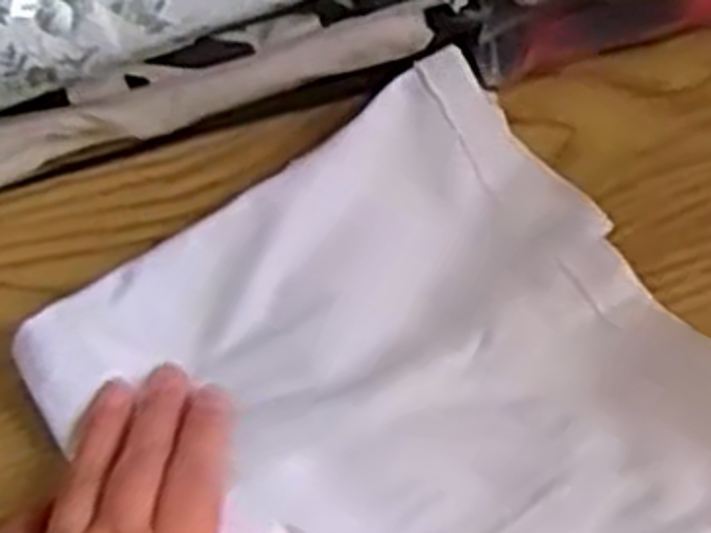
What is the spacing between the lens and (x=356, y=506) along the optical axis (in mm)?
438

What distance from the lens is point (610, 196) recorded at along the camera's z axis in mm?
500

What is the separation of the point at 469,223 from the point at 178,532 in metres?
0.160

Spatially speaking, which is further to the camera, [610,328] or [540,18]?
[540,18]

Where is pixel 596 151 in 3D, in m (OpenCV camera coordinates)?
(0.099, -0.047, 0.514)

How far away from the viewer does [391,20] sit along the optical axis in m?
0.522

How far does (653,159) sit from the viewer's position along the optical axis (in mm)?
509

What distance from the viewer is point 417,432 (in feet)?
1.487

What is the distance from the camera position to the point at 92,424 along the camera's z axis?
0.468 meters

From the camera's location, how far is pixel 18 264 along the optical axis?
54.9 centimetres

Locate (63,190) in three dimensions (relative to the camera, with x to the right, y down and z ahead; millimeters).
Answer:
(-118, -30, 550)

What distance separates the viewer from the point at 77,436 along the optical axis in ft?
1.550

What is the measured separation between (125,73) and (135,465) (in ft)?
0.496

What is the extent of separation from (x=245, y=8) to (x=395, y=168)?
0.084 metres

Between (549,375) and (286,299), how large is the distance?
10.5 cm

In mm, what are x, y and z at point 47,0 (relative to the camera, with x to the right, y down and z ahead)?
(-101, -88, 456)

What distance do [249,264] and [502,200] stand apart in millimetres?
100

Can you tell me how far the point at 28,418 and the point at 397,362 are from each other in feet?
0.467

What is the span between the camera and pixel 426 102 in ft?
1.645
